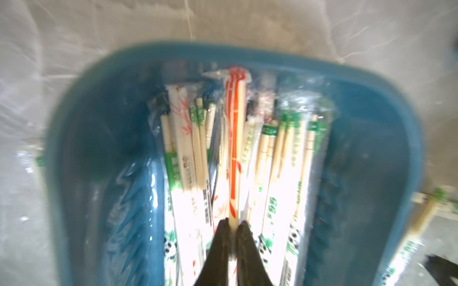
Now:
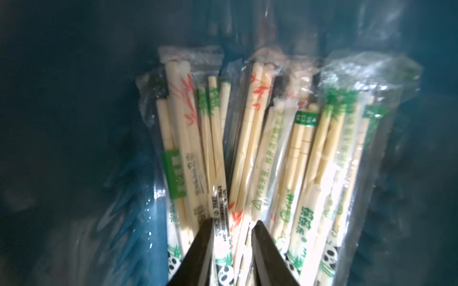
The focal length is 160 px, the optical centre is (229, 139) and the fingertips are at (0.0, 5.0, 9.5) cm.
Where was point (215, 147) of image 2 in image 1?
[203, 151]
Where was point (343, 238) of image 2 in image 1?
[303, 223]
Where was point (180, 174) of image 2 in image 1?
[177, 171]
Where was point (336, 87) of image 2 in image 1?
[288, 109]
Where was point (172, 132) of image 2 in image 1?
[172, 139]
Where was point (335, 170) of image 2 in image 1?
[289, 167]
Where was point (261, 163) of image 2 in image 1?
[239, 163]
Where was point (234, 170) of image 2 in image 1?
[218, 168]
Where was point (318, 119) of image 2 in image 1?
[277, 131]
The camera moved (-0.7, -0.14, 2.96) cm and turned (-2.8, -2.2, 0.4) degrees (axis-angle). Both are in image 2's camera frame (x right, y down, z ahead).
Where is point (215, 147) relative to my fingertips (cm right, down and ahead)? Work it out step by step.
In image 1: (203, 151)
Lens distortion: small
With the camera's turn undone = (203, 151) rotated by (2.8, 2.2, -0.4) degrees = (209, 143)
Disparity in x = 209 - 215 = -6 px, too small to triangulate
Depth by eye ≈ 8.3 cm
Right of the camera = (x - centre x) × depth / focal length = (215 - 229) × 8.3 / 160 = -0.7 cm
Down from the camera = (y - centre y) × depth / focal length = (147 - 139) × 8.3 / 160 = 0.4 cm
Offset = (right, down, depth) - fingertips = (-0.7, 0.4, 8.3) - (0.0, 5.0, 9.5) = (-0.7, -4.6, -1.2) cm
If I closed now, would that point be between the fingertips? no
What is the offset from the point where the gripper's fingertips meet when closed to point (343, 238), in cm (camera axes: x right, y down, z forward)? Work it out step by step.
In image 1: (303, 223)
Lens distortion: small
With the camera's turn undone = (303, 223) rotated by (2.8, 2.2, -0.4) degrees = (309, 214)
Disparity in x = 309 - 343 = -34 px
Pixels from centre = 309 - 229 = 80 px
Depth = (focal length × move right - pixels from centre × move ahead) / disparity = (160 × (-0.7) - 80 × 2.96) / (-34) = (-112 - 236.8) / (-34) = -348.8 / (-34) = 10.3 cm
Right of the camera ≈ 7.3 cm
Down from the camera ≈ 6.0 cm
Offset = (right, down, depth) - fingertips = (7.3, 6.0, 10.3) - (0.0, 5.0, 9.5) = (7.3, 1.0, 0.8) cm
If I closed now, would that point be between the fingertips? no
